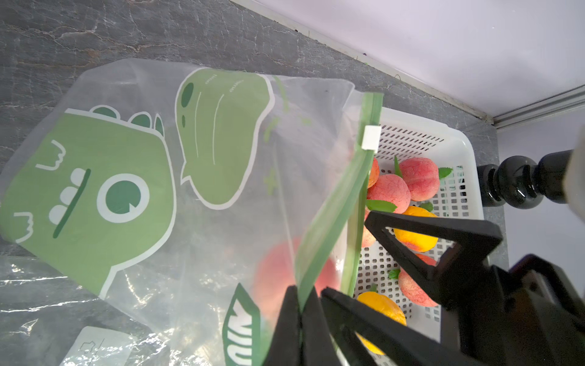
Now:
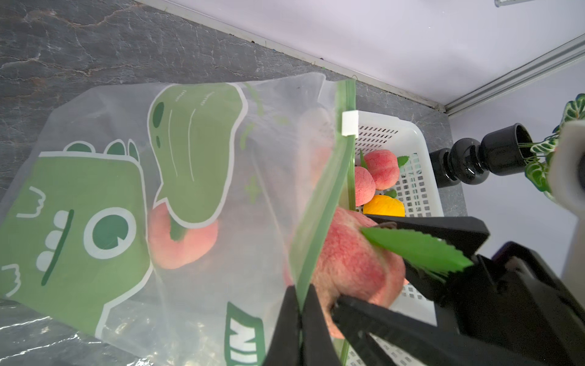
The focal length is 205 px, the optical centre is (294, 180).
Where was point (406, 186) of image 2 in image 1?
[444, 200]
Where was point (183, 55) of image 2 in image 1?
[227, 39]
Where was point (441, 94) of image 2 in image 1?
[491, 104]
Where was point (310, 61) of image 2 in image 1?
[352, 56]
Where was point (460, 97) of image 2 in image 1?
[513, 109]
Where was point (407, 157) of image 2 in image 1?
[450, 169]
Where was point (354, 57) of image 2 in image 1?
[401, 55]
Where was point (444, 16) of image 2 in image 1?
[513, 16]
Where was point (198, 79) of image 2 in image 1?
[239, 64]
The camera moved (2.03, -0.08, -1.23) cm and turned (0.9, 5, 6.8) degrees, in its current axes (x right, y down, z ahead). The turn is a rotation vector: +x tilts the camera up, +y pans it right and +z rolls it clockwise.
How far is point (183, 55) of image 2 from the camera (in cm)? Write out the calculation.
In image 1: (227, 39)
Lens distortion: small, but non-square pixels can throw off triangulation
Depth by eye ≈ 32.5 cm
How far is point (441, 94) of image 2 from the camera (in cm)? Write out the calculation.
In image 1: (491, 104)
Lens distortion: small
Without the rotation = (491, 104) rotated by (-0.9, -5, -6.8) degrees = (449, 93)
Parallax in x = 449 − 441 = 8 px, too small to triangulate
Depth by eye ≈ 62.2 cm
